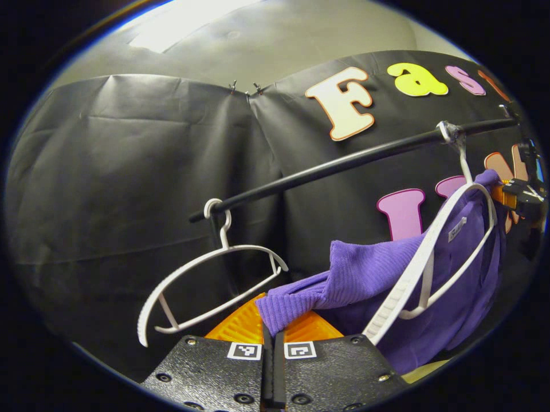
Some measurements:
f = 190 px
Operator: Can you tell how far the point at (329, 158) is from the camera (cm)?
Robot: 56.8 centimetres
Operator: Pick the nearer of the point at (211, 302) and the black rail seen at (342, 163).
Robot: the black rail seen at (342, 163)
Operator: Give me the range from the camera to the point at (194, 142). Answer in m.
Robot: 0.461 metres
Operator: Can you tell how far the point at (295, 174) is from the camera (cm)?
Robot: 21.7 centimetres
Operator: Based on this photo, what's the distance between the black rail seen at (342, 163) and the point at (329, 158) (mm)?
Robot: 411 millimetres
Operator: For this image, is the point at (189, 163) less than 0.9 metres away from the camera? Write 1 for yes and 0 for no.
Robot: 1
